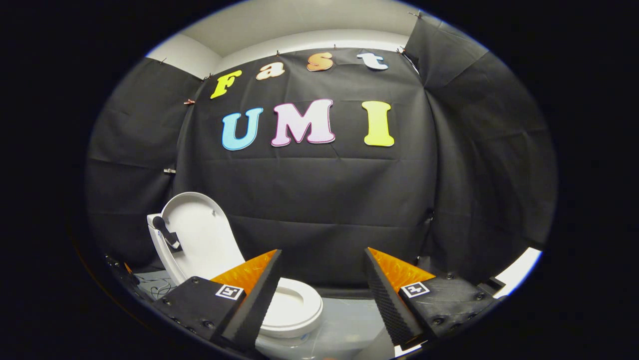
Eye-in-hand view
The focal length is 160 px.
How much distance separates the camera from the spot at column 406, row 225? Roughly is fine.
27 in

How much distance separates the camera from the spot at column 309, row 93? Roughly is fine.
34 in

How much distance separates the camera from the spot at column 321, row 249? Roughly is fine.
30 in

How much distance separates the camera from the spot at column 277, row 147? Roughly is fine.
34 in

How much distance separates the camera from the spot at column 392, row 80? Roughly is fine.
30 in

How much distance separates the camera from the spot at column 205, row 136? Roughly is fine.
39 in

